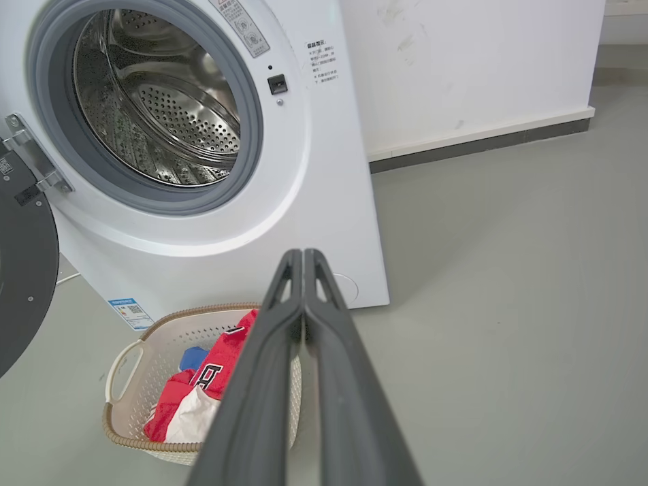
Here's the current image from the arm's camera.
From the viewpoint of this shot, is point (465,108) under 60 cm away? nope
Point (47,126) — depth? 47.6 cm
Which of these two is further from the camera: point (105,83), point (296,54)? point (105,83)
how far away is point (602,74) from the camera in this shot 124.7 cm
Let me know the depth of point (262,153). 50.0 cm
